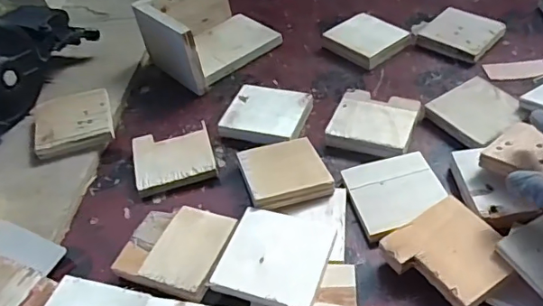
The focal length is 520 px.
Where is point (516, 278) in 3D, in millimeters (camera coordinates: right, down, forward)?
(203, 104, 414)

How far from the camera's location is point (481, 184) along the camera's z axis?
0.492 metres

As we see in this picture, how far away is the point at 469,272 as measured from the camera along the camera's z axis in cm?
41.7

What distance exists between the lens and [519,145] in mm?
494

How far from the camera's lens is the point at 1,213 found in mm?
551

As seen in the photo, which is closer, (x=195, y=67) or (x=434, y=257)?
(x=434, y=257)

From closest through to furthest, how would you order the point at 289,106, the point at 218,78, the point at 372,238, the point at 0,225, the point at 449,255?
the point at 449,255, the point at 372,238, the point at 0,225, the point at 289,106, the point at 218,78

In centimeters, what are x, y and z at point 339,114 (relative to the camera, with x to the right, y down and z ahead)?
(7.9, -4.5, 59.3)

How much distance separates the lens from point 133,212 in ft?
1.802

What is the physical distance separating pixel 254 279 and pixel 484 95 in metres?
0.354

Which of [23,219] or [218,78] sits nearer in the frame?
[23,219]

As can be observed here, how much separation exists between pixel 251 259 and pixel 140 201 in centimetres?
16.5

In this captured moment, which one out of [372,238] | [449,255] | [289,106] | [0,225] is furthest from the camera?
[289,106]

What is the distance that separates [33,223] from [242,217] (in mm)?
219

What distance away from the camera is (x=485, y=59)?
2.196ft

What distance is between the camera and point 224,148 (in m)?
0.604

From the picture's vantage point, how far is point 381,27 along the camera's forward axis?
2.345 feet

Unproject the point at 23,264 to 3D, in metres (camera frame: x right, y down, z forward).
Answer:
(-0.223, 0.100, 0.476)

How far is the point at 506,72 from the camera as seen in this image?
647mm

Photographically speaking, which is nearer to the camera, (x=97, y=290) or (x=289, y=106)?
(x=97, y=290)

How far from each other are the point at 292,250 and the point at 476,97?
299mm

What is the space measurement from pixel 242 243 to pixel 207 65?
310 mm

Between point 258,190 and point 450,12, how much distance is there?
1.412ft
